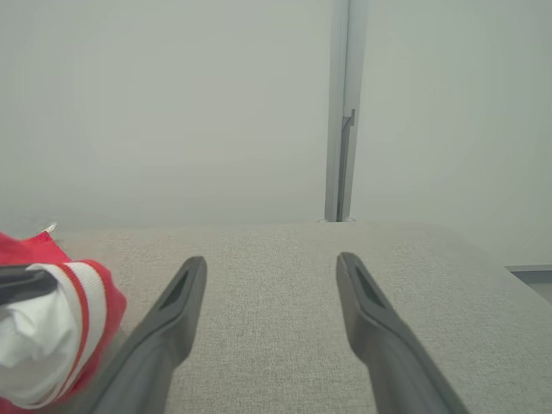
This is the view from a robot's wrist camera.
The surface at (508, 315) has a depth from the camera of 310 mm.
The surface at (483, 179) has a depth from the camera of 828 mm.
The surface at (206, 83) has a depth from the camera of 723 mm.
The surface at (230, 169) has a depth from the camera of 793 mm.
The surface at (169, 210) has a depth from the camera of 826 mm.
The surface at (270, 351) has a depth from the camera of 260 mm.
